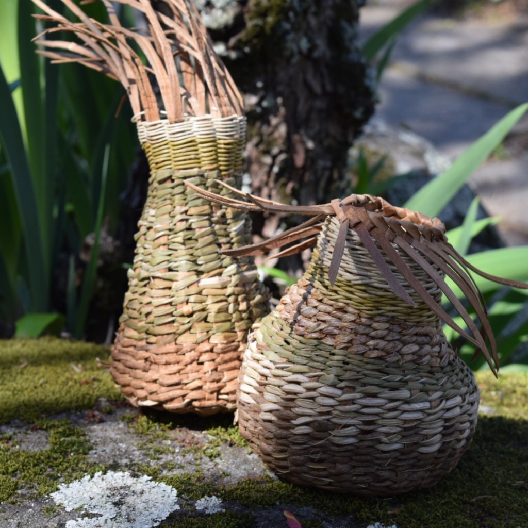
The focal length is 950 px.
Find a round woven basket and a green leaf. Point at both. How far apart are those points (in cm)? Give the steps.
Round woven basket: pixel (188, 274), depth ≈ 50.2 cm
Green leaf: pixel (94, 254), depth ≈ 70.2 cm
Gap in the image plane ≈ 8.7 cm
Depth gap = 70.2 - 50.2 = 20.0 cm
Distance = √(gap in the image plane² + depth gap²) = √(8.7² + 20.0²) = 21.8 cm
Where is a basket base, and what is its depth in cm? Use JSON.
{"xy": [365, 430], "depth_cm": 44.0}
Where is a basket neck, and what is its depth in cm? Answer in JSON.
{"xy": [367, 279], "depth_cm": 43.9}
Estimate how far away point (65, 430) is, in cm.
51.7
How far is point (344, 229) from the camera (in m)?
0.43
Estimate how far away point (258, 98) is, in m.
0.72
